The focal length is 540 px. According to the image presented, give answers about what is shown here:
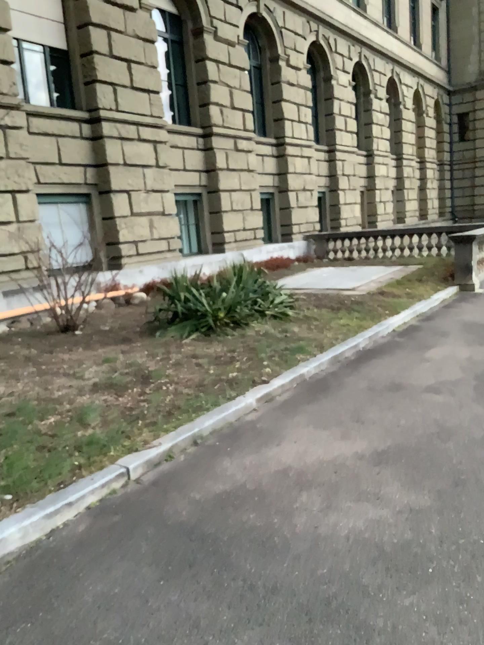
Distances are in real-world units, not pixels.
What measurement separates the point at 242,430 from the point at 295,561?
1.59 meters

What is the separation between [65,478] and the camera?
3.21m

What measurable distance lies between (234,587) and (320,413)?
2.12 m

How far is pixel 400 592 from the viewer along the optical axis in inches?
88.5

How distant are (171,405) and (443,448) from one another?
80.9 inches

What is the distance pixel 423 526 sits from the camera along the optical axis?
8.82ft

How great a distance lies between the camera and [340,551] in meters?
2.53

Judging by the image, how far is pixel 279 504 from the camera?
2.97 meters

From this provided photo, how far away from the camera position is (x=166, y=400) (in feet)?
14.5

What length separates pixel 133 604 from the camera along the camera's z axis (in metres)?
2.26

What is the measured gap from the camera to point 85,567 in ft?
8.29

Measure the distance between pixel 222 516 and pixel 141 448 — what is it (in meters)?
0.92

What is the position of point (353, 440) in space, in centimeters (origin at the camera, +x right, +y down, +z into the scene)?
(77, 87, 373)

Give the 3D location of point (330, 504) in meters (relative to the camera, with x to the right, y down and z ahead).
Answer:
(0.49, 1.03, 2.94)

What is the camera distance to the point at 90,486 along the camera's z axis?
3.15 m

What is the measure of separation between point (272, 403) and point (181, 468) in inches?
53.0

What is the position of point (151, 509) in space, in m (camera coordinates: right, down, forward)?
(-0.50, 1.08, 2.99)
